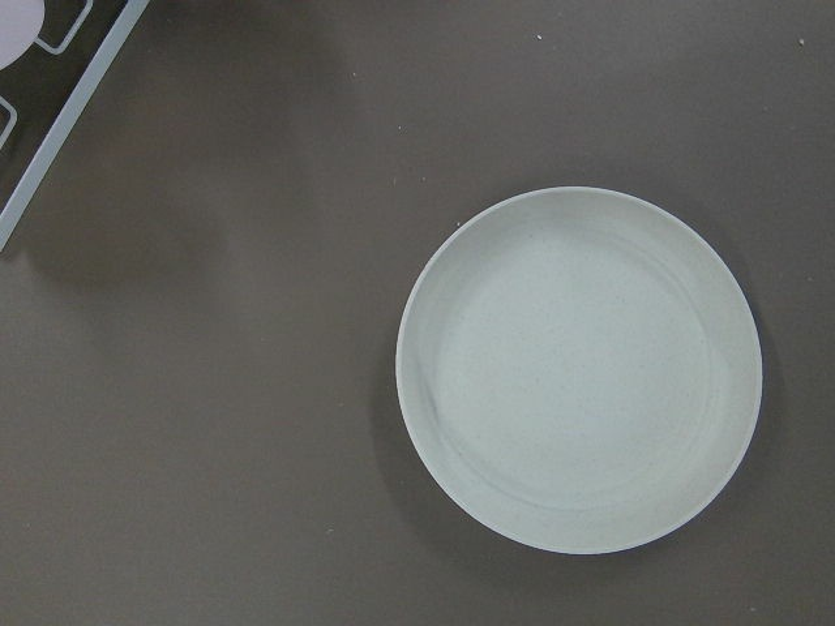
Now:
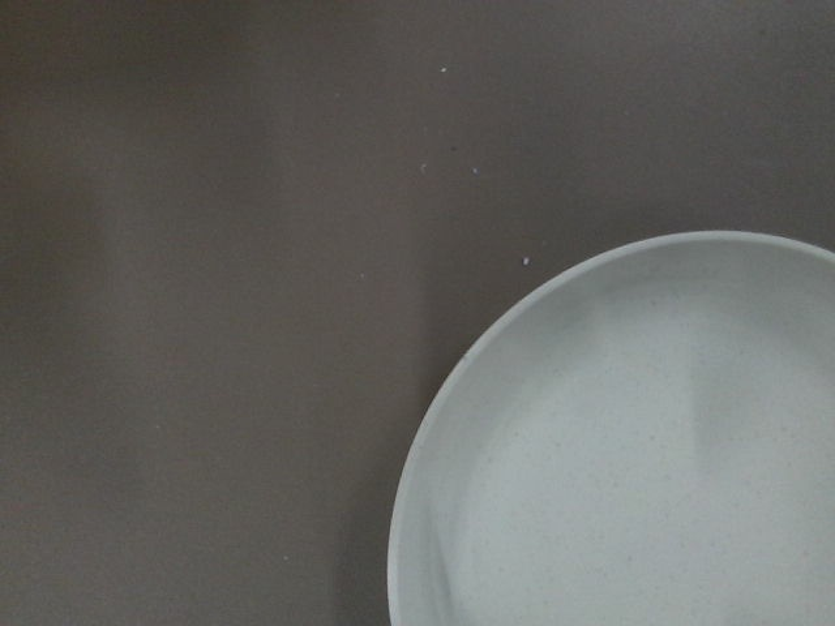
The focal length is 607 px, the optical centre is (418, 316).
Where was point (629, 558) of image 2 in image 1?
[538, 380]
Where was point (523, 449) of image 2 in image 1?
[469, 325]
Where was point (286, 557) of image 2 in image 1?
[342, 403]
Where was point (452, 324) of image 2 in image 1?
[421, 262]
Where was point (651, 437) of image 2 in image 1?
[541, 310]
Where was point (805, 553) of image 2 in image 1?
[641, 367]
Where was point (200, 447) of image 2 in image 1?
[288, 347]
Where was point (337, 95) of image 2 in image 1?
[344, 148]
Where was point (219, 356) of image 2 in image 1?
[294, 295]
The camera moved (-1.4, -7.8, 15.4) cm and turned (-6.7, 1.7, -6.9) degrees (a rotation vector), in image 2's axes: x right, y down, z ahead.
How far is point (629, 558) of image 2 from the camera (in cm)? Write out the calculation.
Same point in image 1: (538, 380)
Lens distortion: small
Without the rotation = (538, 380) rotated by (6.7, -1.7, 6.9) degrees = (514, 321)
Parallax in y = 321 - 558 = -237 px
Pixels from centre = 321 - 316 = 5 px
Depth = (focal length * move down - pixels from centre * move ahead) / parallax = (607 * (-7.8) - 5 * 15.4) / (-237) = (-4734.6 - 77) / (-237) = -4811.6 / (-237) = 20.3 cm
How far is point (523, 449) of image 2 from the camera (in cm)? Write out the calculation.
Same point in image 1: (469, 325)
Lens distortion: small
Without the rotation = (469, 325) rotated by (6.7, -1.7, 6.9) degrees = (454, 259)
Parallax in y = 259 - 449 = -190 px
Pixels from centre = 259 - 316 = -57 px
Depth = (focal length * move down - pixels from centre * move ahead) / parallax = (607 * (-7.8) - (-57) * 15.4) / (-190) = (-4734.6 - (-877.8)) / (-190) = -3856.8 / (-190) = 20.3 cm
